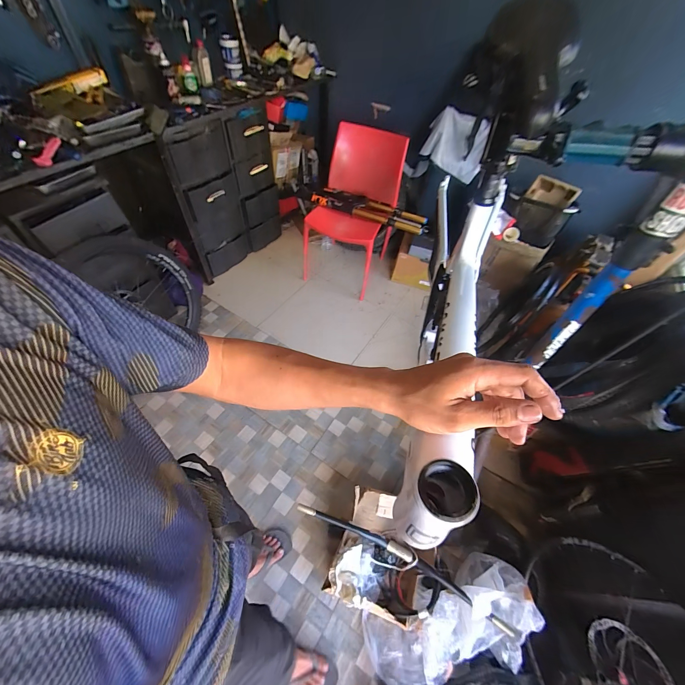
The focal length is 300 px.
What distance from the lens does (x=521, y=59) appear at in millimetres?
394

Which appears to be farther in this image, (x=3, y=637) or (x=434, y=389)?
(x=434, y=389)

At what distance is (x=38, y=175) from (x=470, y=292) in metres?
1.380

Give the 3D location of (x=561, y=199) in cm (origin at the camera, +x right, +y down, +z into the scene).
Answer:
(116.1, -75.9, 160.5)

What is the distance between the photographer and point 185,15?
4.582 feet

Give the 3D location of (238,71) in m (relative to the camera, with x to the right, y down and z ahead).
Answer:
(-0.557, -1.460, 1.629)

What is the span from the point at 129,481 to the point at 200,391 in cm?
14.3

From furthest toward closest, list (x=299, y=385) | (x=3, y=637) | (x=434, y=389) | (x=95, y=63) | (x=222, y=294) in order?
1. (x=222, y=294)
2. (x=95, y=63)
3. (x=299, y=385)
4. (x=434, y=389)
5. (x=3, y=637)

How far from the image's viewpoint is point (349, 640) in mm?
1040

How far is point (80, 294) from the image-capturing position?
0.801ft

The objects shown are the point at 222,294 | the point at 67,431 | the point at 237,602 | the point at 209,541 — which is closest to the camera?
the point at 67,431

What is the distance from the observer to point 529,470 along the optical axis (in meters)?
1.323

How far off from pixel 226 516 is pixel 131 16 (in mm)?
1902

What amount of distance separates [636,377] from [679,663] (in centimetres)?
67.0

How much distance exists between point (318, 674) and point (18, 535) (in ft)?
4.006

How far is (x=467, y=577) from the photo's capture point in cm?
105.3

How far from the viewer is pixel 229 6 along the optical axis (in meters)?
1.429

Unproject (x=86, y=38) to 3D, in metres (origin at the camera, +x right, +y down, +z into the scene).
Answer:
(-1.029, -1.223, 1.217)

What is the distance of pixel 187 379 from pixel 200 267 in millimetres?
1901

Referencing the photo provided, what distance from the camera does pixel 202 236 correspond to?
167.2 centimetres

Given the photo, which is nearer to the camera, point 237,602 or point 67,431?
point 67,431

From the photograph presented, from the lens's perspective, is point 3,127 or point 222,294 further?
point 222,294

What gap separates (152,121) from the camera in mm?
1231
